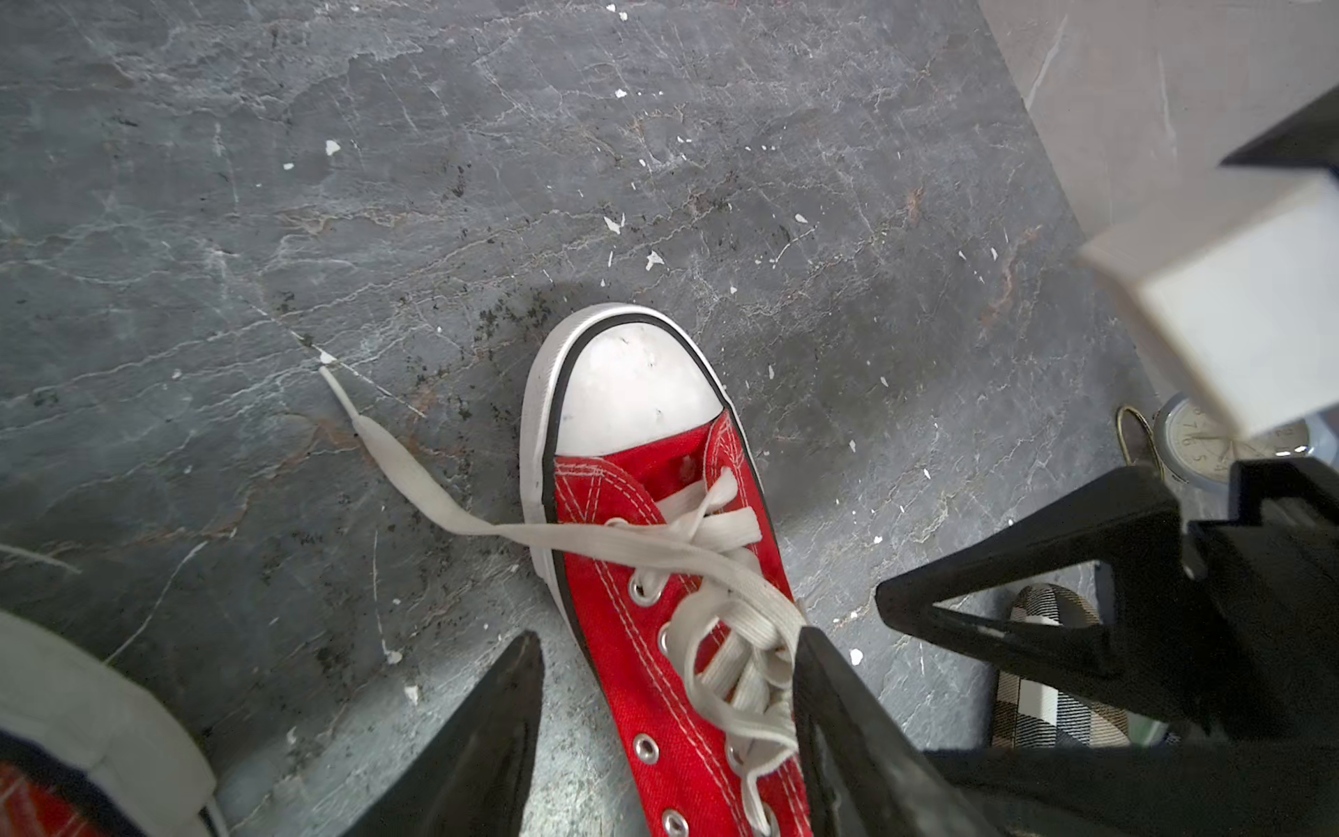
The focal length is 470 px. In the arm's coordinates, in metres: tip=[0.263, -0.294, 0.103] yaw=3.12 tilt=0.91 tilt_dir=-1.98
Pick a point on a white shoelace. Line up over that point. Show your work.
White shoelace: at (741, 690)
Going straight down, the gripper lands at: (595, 640)
Offset right in the picture ≈ 0.033 m
Offset up in the picture ≈ -0.011 m
Picture right, in the arm's axes = (cos(yaw), sin(yaw)) = (cos(3.12), sin(3.12)) = (-1.000, 0.022)
Picture up, in the arm's axes = (-sin(yaw), cos(yaw)) = (-0.022, -1.000)
Move = offset right * picture right + offset up * picture up = 0.033 * (-1.000, 0.022) + (-0.011) * (-0.022, -1.000) = (-0.033, 0.012) m
Target = tip + move = (0.263, -0.294) + (-0.033, 0.012) = (0.230, -0.282) m
Distance to move = sqrt((-0.033)^2 + 0.012^2) = 0.035 m
Lined up already (within 0.02 m)? 0.035 >= 0.02, so no
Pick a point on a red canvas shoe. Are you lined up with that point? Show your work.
Red canvas shoe: at (648, 536)
Going straight down, the gripper lands at: (595, 640)
Offset right in the picture ≈ 0.007 m
Offset up in the picture ≈ 0.026 m
Picture right, in the arm's axes = (cos(yaw), sin(yaw)) = (cos(3.12), sin(3.12)) = (-1.000, 0.022)
Picture up, in the arm's axes = (-sin(yaw), cos(yaw)) = (-0.022, -1.000)
Move = offset right * picture right + offset up * picture up = 0.007 * (-1.000, 0.022) + 0.026 * (-0.022, -1.000) = (-0.008, -0.026) m
Target = tip + move = (0.263, -0.294) + (-0.008, -0.026) = (0.255, -0.320) m
Distance to move = sqrt((-0.008)^2 + (-0.026)^2) = 0.027 m
Lined up (within 0.02 m)? 0.027 >= 0.02, so no
